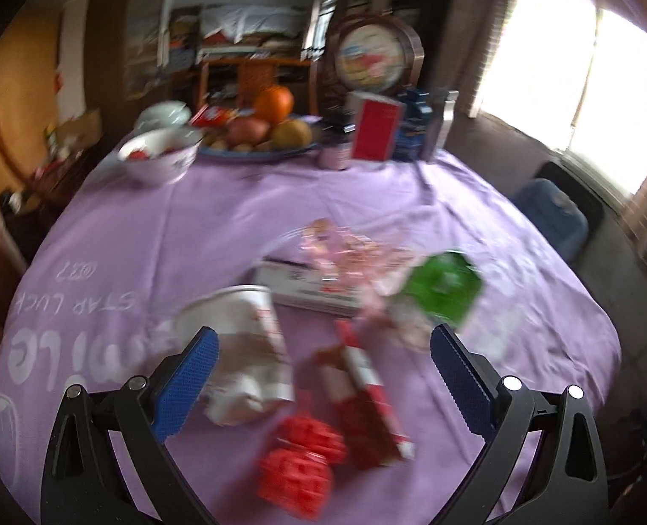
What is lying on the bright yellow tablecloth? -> The tablecloth is purple, not yellow, and it has crumpled packaging, a red object and a green item on it.
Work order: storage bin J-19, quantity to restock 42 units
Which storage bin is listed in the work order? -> Bin J-19
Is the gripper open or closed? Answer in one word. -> Open
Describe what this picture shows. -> A gripper with blue pads reaches over a purple-covered table holding crumpled packaging, a red object, a green item, a plate of fruit and a bowl, with a bright window to the right.
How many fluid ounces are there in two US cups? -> Two US cups equal 16 US fluid ounces.
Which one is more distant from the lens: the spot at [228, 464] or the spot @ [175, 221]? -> The spot @ [175, 221].
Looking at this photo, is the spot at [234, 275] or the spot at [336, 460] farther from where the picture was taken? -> The spot at [234, 275].
